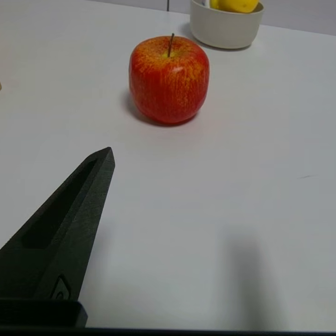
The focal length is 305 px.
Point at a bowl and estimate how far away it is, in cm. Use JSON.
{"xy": [226, 28], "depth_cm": 44.0}
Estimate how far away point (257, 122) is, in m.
0.335
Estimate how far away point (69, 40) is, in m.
0.437
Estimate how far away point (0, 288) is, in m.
0.067
